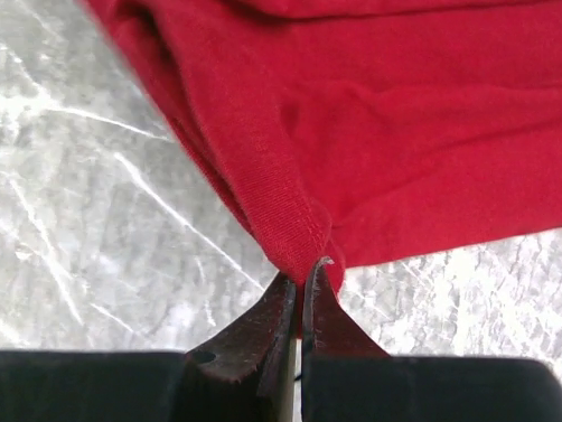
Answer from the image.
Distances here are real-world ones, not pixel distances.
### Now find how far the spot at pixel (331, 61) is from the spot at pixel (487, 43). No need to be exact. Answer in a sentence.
Measured point to point, the spot at pixel (487, 43) and the spot at pixel (331, 61) are 4 inches apart.

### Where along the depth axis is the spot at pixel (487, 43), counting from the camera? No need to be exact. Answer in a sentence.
The spot at pixel (487, 43) sits 10 inches from the camera.

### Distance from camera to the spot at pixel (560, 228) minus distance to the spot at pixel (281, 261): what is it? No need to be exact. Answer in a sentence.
From the viewpoint, the spot at pixel (560, 228) is farther than the spot at pixel (281, 261) by approximately 5 inches.

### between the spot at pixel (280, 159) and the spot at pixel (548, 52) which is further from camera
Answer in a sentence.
In this photo, of the spot at pixel (280, 159) and the spot at pixel (548, 52), the more distant one is the spot at pixel (548, 52).

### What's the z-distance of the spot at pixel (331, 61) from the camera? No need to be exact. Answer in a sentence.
The spot at pixel (331, 61) has a depth from the camera of 10 inches.

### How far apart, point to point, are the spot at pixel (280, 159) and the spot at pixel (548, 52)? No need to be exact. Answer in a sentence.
The distance separating the spot at pixel (280, 159) and the spot at pixel (548, 52) is roughly 8 inches.

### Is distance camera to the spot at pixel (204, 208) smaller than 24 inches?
yes

